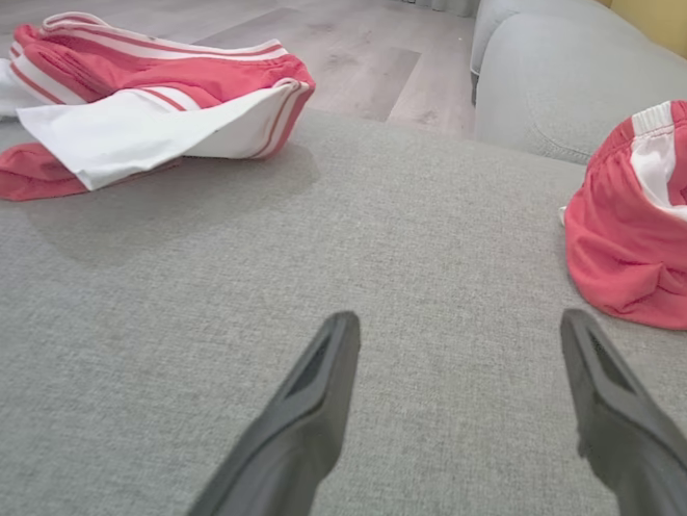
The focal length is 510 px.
Check if the spot at pixel 27,111 is closer to camera than the spot at pixel 377,471. Format: JSON
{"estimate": false}
What distance is the spot at pixel 324,198 from the camera at? Use centimeters. Roughly is fine. Format: JSON
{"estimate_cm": 31}
The spot at pixel 382,190: more than 50 cm from the lens or not? Format: JSON
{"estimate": false}
Is the spot at pixel 170,263 or the spot at pixel 178,372 the nearer one? Format: JSON
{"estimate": "spot at pixel 178,372"}
